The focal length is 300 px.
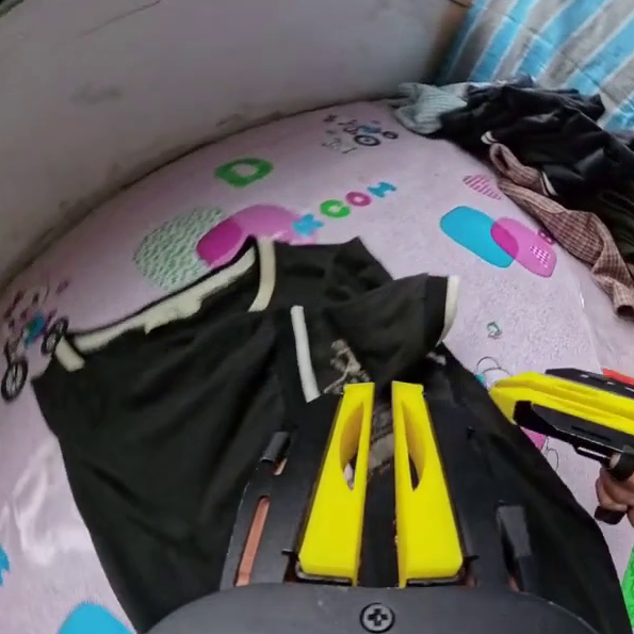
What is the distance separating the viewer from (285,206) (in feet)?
1.59

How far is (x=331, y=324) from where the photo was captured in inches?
13.42

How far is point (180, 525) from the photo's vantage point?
0.713ft

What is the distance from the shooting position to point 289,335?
32.7cm

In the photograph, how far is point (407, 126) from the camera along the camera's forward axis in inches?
29.64

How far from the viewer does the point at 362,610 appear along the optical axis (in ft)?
0.12

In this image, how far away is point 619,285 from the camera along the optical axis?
1.337ft

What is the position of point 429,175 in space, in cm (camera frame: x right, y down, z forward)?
(22.7, -31.7, 59.6)

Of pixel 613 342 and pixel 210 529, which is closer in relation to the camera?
pixel 210 529

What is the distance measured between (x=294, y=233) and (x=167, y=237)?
0.20 metres

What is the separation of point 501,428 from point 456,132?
2.539ft

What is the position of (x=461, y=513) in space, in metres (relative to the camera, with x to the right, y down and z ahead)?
(0.036, 0.048, 0.058)

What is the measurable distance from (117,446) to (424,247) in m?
0.48

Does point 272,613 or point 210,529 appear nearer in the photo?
point 272,613

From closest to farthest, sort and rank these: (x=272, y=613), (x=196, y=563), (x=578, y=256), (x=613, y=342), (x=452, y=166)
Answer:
(x=272, y=613), (x=196, y=563), (x=613, y=342), (x=578, y=256), (x=452, y=166)

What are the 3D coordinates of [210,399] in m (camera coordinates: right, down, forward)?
(-0.110, 0.078, 0.290)

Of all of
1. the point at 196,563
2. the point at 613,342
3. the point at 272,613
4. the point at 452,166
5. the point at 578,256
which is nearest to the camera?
the point at 272,613

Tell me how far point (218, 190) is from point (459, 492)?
1.863 feet

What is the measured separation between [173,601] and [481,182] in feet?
2.93

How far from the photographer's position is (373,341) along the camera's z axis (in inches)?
11.81

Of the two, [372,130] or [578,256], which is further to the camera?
[372,130]

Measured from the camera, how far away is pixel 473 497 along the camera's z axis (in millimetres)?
61

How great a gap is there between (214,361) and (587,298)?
0.64 metres
